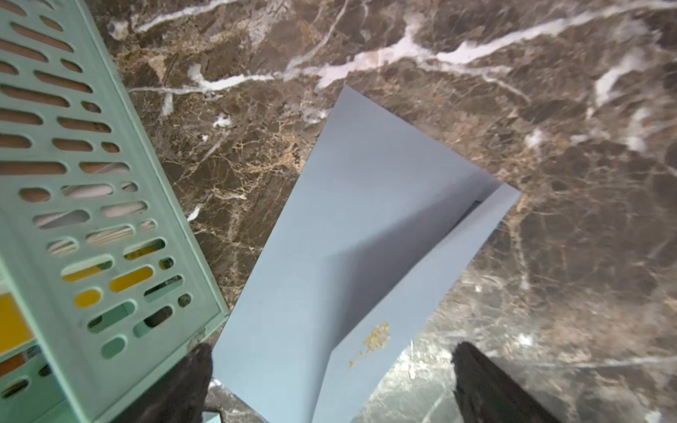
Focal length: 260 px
Operator: Tell me how far into the scene the point at (331, 140) sits, measured from the camera. (in metres) A rough figure will do. Tell me briefly.
Robot: Its depth is about 0.15 m.
Operator: what's the real distance the point at (331, 140) to the point at (309, 92)
(in metres) A rough figure will do. Tell me briefly.
Robot: Around 0.03 m, point to point.
Operator: Please report the distance between the lens and the point at (309, 92). (in metres) A rough figure will do. Tell me briefly.
Robot: I'd say 0.15 m.
Operator: Between the point at (77, 273) and the point at (200, 356), what's closest to the camera? Tell me briefly.
Robot: Should be the point at (200, 356).
Operator: Depth estimate for the point at (381, 17), please. (in metres) A rough figure will do. Tell me briefly.
Robot: 0.14 m.
Operator: Has the point at (367, 135) got more than 0.3 m of space between it and the camera? Answer yes or no.
Robot: no
Operator: Quick one: depth of the point at (517, 363)? (in metres) A rough figure will do. Tell me briefly.
Robot: About 0.15 m.
Operator: Straight-line distance, the point at (200, 356) to the point at (367, 135)? (in metres) A rough figure will do. Tell me briefly.
Robot: 0.12 m or so.
